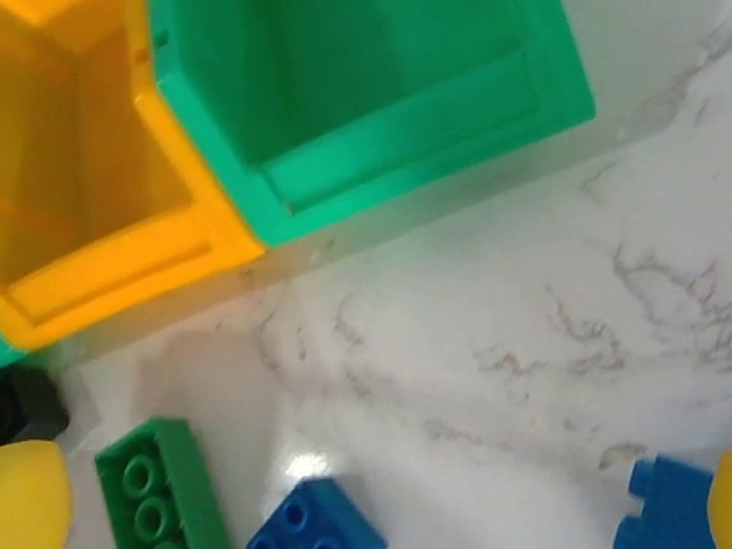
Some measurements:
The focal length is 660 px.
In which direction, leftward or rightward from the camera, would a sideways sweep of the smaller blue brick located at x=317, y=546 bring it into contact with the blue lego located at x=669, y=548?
Rightward.
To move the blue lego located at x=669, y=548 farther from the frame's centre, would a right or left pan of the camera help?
Left.
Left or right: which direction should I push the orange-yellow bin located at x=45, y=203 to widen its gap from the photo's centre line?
Left.
